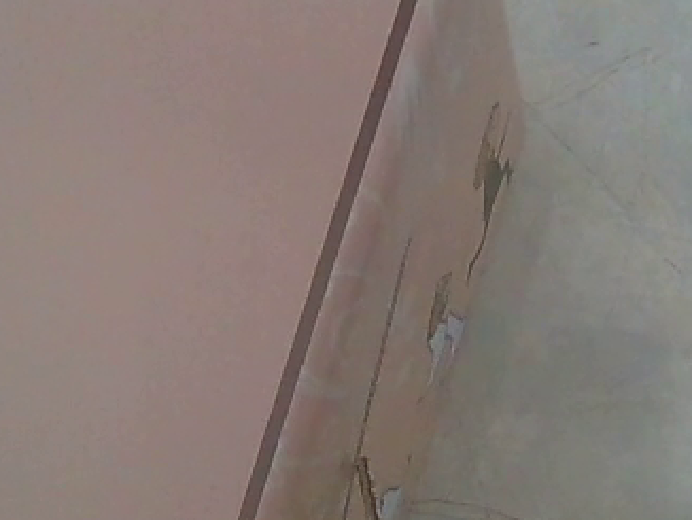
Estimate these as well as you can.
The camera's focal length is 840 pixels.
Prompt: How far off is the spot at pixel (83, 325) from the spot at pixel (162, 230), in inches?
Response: approx. 0.5 in

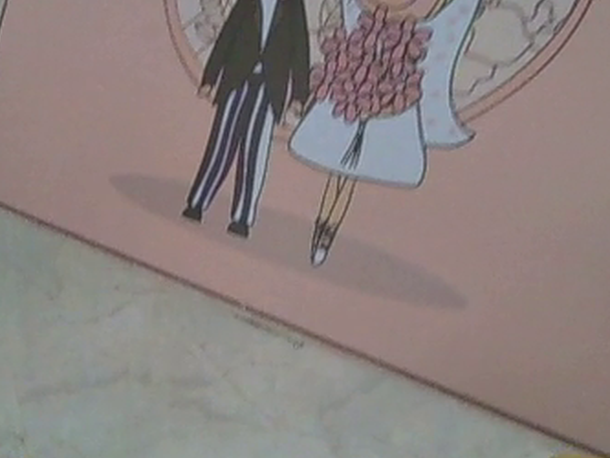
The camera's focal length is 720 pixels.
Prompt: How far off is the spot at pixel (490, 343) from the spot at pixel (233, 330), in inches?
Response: approx. 5.7 in

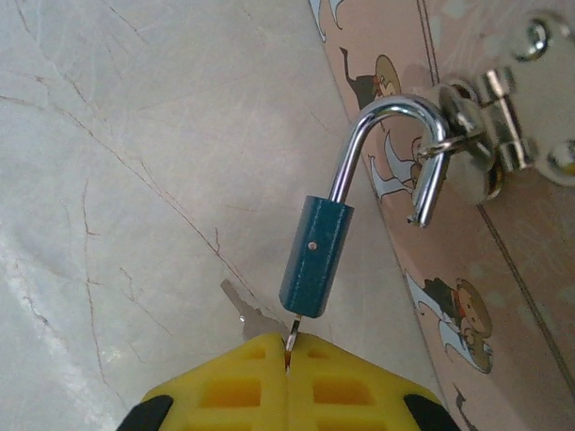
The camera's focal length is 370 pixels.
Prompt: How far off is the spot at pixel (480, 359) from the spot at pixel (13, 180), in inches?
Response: approx. 5.4 in

